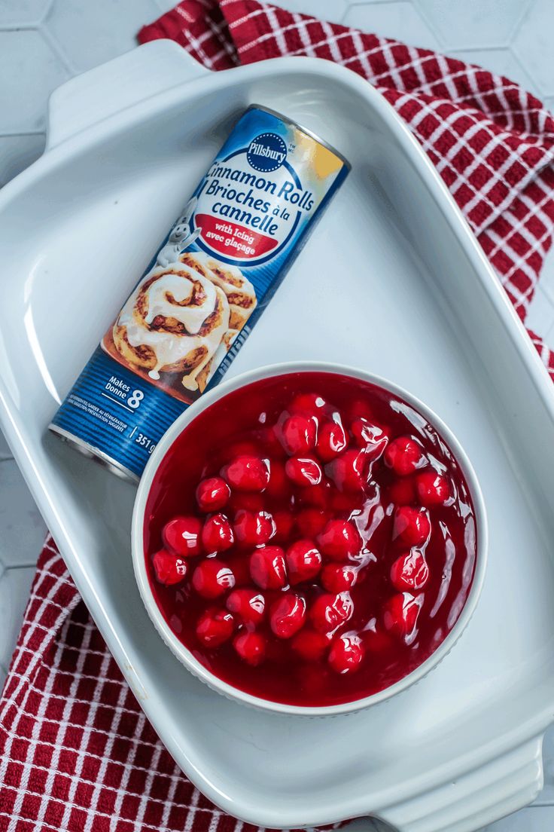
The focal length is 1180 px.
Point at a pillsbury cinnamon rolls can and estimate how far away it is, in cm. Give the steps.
Pixel: (202, 290)
Edges: (89, 455), (304, 130)
Apparent size = sqrt((304 - 89)^2 + (455 - 130)^2) = 390 px
Actual size: about 20.1 cm
Distance from the camera = focal length * actual size / apparent size = 1180 * 20.1 / 390 = 60.8 cm
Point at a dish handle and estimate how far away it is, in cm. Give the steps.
Pixel: (117, 87)
Edges: (47, 125), (187, 53)
Apparent size = sqrt((187 - 47)^2 + (125 - 53)^2) = 157 px
Actual size: about 8.5 cm
Distance from the camera = focal length * actual size / apparent size = 1180 * 8.5 / 157 = 63.9 cm
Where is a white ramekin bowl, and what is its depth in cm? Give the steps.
Pixel: (174, 638)
Edges: (144, 476), (473, 610)
Apparent size = sqrt((473 - 144)^2 + (610 - 476)^2) = 355 px
Actual size: about 17.5 cm
Distance from the camera = focal length * actual size / apparent size = 1180 * 17.5 / 355 = 58.2 cm
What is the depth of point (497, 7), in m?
0.730
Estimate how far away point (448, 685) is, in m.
0.630
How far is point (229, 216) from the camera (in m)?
0.611
